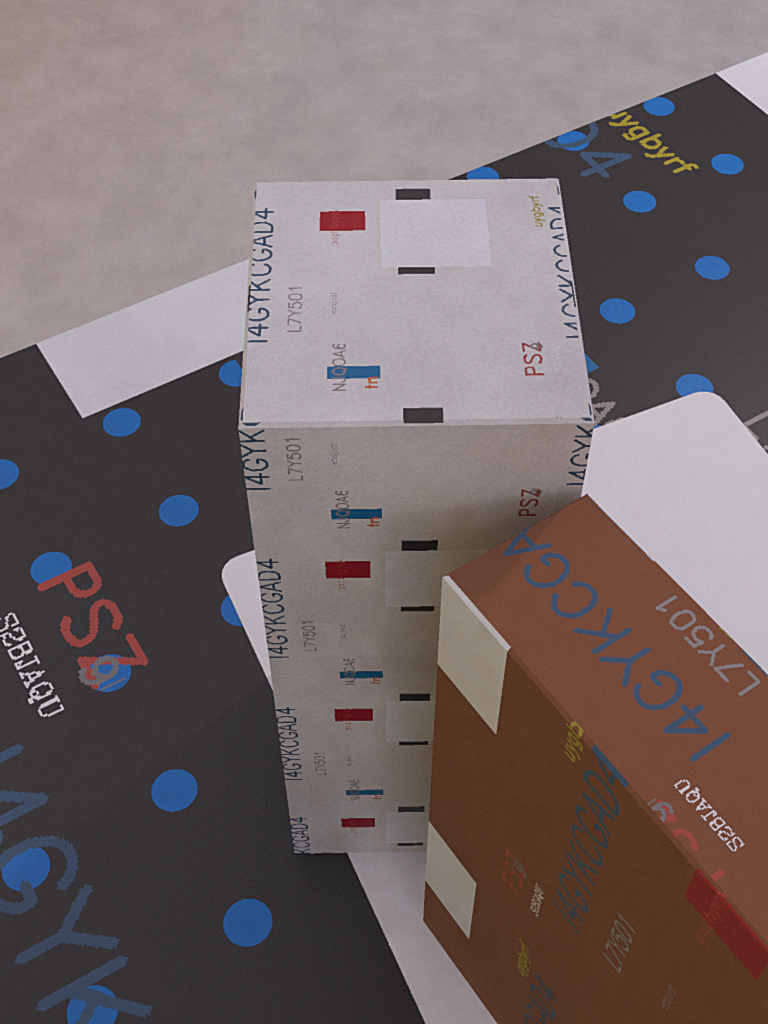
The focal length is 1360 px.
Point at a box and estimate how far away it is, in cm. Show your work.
Location: (394, 459)
Opposite edges: (250, 518), (550, 514)
Size in the image = √((550 - 250)² + (518 - 514)²) = 300 px
Actual size ≈ 6.2 cm
Distance = focal length · actual size / size in the image = 1360 · 6.2 / 300 = 28.1 cm
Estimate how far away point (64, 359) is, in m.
0.543
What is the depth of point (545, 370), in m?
0.266
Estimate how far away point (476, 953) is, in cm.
36.8
